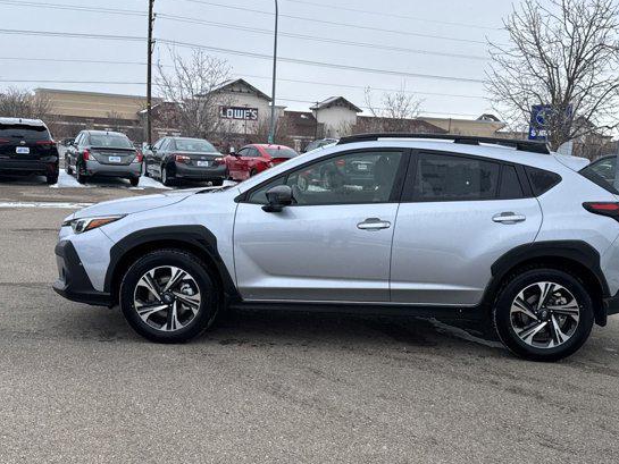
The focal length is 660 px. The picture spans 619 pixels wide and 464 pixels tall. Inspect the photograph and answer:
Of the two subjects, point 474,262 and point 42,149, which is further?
point 42,149

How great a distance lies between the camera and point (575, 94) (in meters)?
15.9

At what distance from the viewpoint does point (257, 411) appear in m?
3.95

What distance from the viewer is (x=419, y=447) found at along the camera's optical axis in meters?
3.52

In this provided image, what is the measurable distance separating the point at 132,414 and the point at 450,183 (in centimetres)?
289

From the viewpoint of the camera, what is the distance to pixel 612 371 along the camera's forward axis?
4.98 meters

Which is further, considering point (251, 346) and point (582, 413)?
point (251, 346)

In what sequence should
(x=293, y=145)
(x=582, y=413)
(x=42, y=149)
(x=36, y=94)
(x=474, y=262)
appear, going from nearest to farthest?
(x=582, y=413), (x=474, y=262), (x=42, y=149), (x=293, y=145), (x=36, y=94)

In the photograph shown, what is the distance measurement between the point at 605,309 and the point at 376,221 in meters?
1.93

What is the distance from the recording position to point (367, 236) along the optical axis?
4.99 m

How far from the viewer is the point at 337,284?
508 centimetres

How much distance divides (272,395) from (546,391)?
6.21 ft

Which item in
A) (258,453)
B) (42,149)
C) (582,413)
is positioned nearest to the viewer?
(258,453)

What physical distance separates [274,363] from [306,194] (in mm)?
1328

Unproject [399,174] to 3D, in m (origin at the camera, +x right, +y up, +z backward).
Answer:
(0.70, 0.45, -5.14)

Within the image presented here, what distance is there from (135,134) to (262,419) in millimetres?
66458

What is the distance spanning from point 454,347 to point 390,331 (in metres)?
0.64

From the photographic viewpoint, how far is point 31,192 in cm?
1717

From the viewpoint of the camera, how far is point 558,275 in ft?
16.3

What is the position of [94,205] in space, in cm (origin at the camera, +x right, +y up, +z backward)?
(-182, 22, -561)

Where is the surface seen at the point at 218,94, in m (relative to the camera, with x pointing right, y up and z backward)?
(-6.12, 9.26, -44.63)

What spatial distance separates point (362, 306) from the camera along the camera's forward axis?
512 cm
